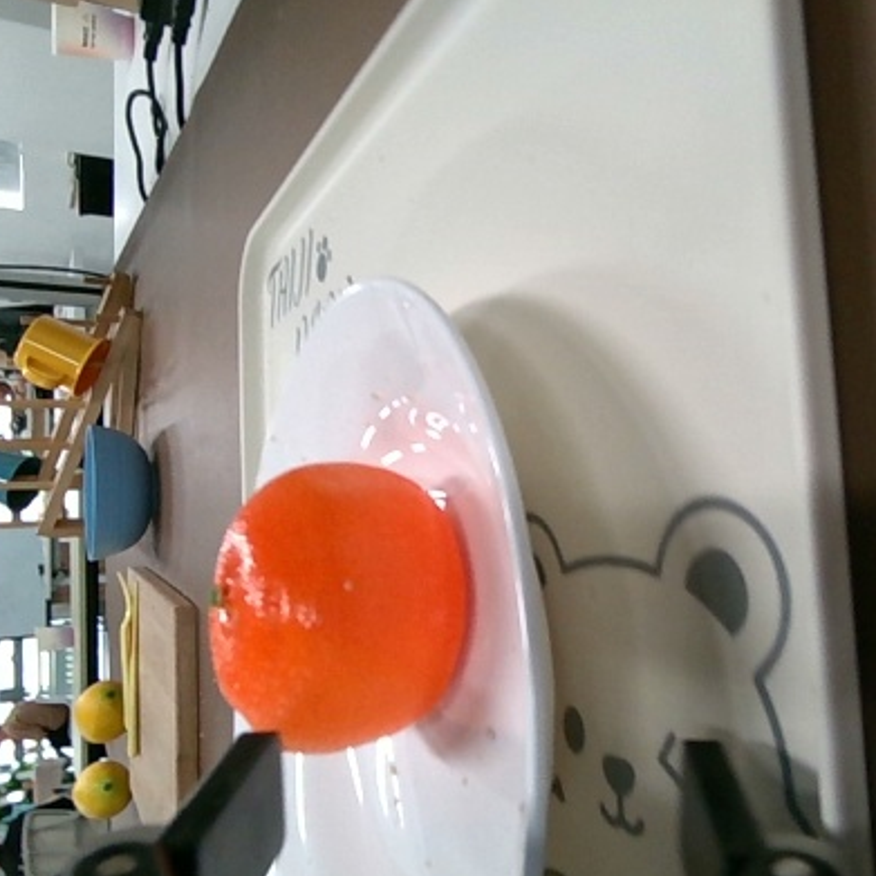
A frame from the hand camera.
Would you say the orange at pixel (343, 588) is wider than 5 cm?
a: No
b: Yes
b

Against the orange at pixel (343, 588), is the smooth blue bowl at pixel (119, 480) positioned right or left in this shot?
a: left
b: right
a

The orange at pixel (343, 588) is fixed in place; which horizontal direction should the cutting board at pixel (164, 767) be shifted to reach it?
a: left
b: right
b

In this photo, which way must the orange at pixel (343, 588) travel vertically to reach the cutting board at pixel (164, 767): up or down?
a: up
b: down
b

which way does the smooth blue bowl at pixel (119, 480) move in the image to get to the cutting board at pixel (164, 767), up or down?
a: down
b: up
a

